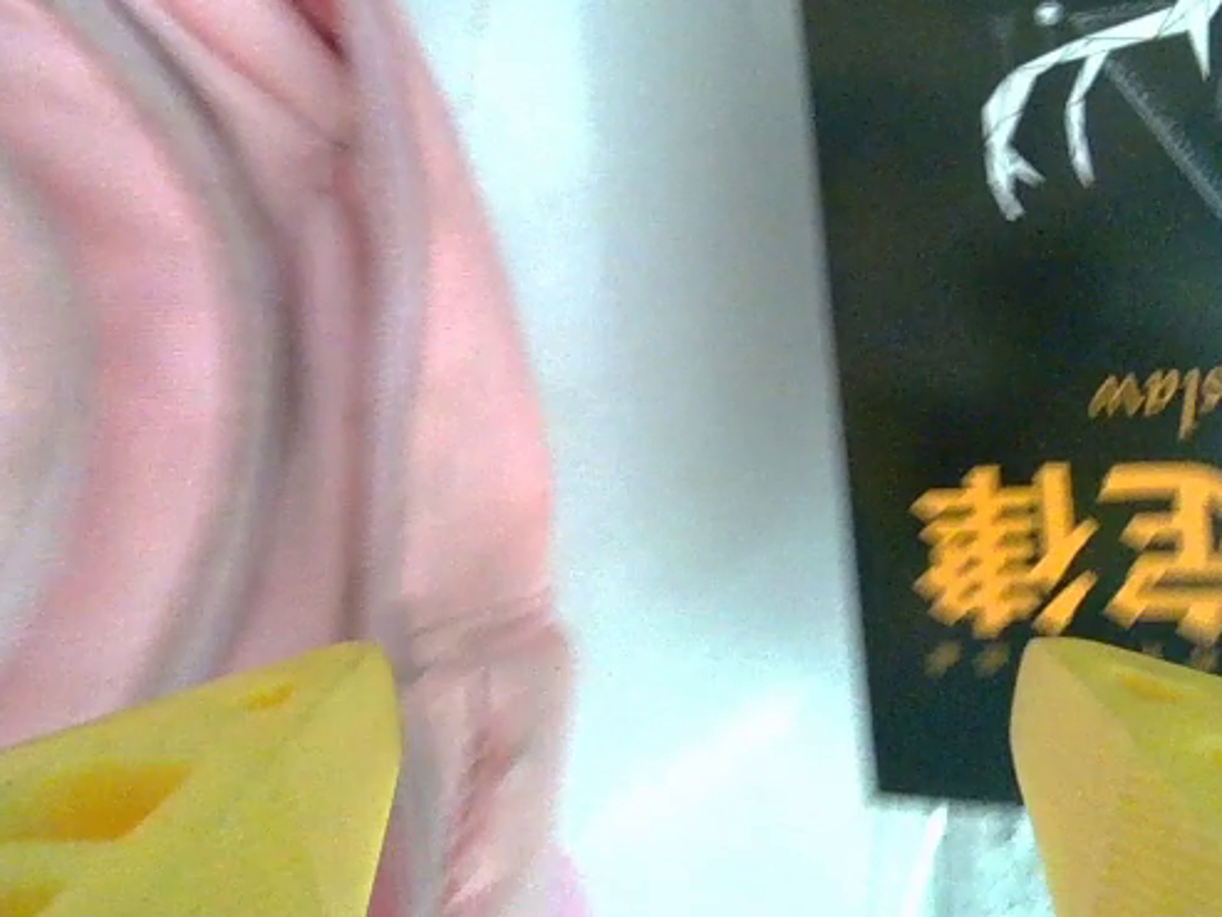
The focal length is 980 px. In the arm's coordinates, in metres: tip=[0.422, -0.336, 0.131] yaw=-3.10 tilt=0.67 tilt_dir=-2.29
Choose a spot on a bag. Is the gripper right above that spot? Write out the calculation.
Bag: pixel (117, 355)
Going straight down, the gripper lands at: (435, 517)
Offset right in the image ≈ -0.056 m
Offset up in the image ≈ 0.034 m
Image right, in the arm's axes = (cos(yaw), sin(yaw)) = (cos(-3.10), sin(-3.10)) = (-0.999, -0.042)
Image up, in the arm's axes = (-sin(yaw), cos(yaw)) = (0.042, -0.999)
Move = offset right × image right + offset up × image up = -0.056 × (-0.999, -0.042) + 0.034 × (0.042, -0.999) = (0.057, -0.032) m
Goal = tip + move = (0.422, -0.336) + (0.057, -0.032) = (0.479, -0.368) m
Length of the move = √(0.057² + (-0.032)²) = 0.065 m
Lined up (within 0.02 m)? 0.065 ≥ 0.02, so no
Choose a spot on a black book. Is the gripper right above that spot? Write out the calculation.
Black book: pixel (1134, 229)
Going straight down, the gripper lands at: (435, 517)
Offset right in the image ≈ 0.089 m
Offset up in the image ≈ 0.050 m
Image right, in the arm's axes = (cos(yaw), sin(yaw)) = (cos(-3.10), sin(-3.10)) = (-0.999, -0.042)
Image up, in the arm's axes = (-sin(yaw), cos(yaw)) = (0.042, -0.999)
Move = offset right × image right + offset up × image up = 0.089 × (-0.999, -0.042) + 0.050 × (0.042, -0.999) = (-0.087, -0.054) m
Goal = tip + move = (0.422, -0.336) + (-0.087, -0.054) = (0.335, -0.390) m
Length of the move = √((-0.087)² + (-0.054)²) = 0.102 m
Lined up (within 0.02 m)? 0.102 ≥ 0.02, so no
